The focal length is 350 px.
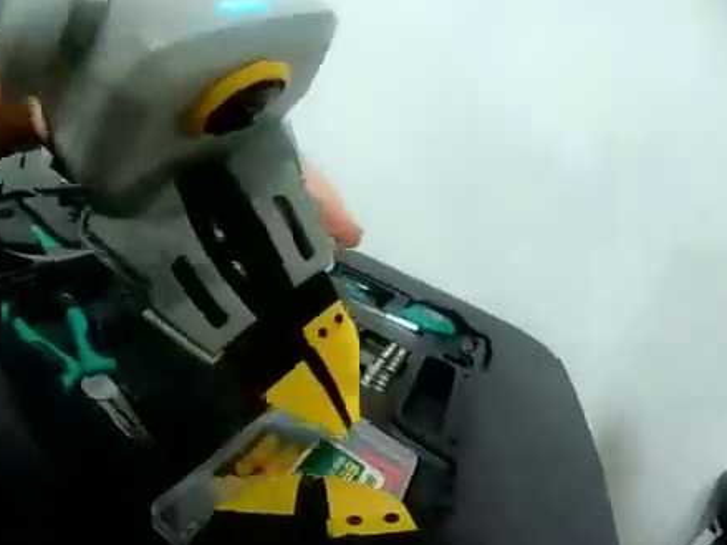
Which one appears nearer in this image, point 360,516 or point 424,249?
point 360,516

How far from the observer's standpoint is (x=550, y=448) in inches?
9.97

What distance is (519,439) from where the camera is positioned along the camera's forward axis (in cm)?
24.7

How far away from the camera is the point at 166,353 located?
16.8 cm

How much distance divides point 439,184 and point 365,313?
1.300ft

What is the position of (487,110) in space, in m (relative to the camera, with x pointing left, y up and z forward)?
(-0.234, 0.301, 0.572)

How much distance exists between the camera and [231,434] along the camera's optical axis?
138mm

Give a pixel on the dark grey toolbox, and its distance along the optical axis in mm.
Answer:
[535, 416], 297 mm

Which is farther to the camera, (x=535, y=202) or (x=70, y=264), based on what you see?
(x=535, y=202)

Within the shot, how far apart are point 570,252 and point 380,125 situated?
0.427m

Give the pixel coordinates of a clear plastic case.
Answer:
[184,502]

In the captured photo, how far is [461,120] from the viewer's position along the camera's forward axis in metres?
0.594

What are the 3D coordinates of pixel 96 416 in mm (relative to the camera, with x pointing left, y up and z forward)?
(112, -59, 108)

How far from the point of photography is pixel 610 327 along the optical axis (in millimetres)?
539

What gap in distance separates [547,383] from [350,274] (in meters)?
0.293

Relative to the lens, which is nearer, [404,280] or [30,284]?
[30,284]

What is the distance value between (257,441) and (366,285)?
0.922 ft

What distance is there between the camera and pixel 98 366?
0.133 meters

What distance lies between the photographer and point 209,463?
0.378 feet
